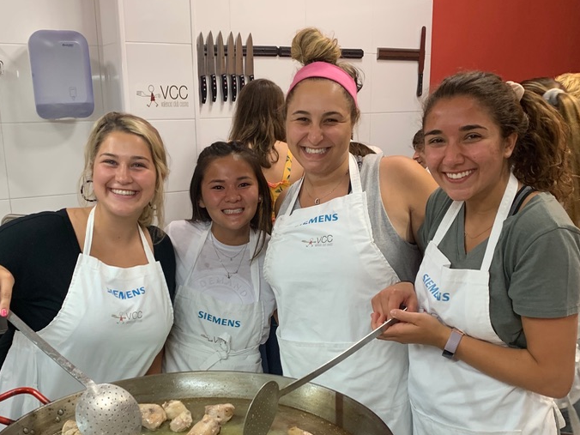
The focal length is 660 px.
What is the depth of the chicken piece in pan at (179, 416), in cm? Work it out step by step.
Opposite edges: (172, 400), (183, 431)
Physical size across the line of sight ≈ 7.8 cm
Size in the image = √((183 - 172)² + (431 - 400)²) = 33 px
Depth = focal length · physical size / size in the image = 660 · 7.8 / 33 = 156.0 cm
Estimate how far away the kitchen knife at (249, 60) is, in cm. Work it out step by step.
Opposite edges: (249, 33), (249, 81)
Physical size across the line of sight ≈ 28.1 cm
Size in the image = 81 - 33 = 48 px
Depth = focal length · physical size / size in the image = 660 · 28.1 / 48 = 386.4 cm
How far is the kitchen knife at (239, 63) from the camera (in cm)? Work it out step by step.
Opposite edges: (237, 35), (241, 89)
Physical size across the line of sight ≈ 32.0 cm
Size in the image = √((241 - 237)² + (89 - 35)²) = 54 px
Depth = focal length · physical size / size in the image = 660 · 32.0 / 54 = 391.1 cm
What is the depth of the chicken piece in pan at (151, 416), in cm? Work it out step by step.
Opposite edges: (141, 416), (166, 416)
Physical size across the line of sight ≈ 6.0 cm
Size in the image = 166 - 141 = 25 px
Depth = focal length · physical size / size in the image = 660 · 6.0 / 25 = 158.4 cm
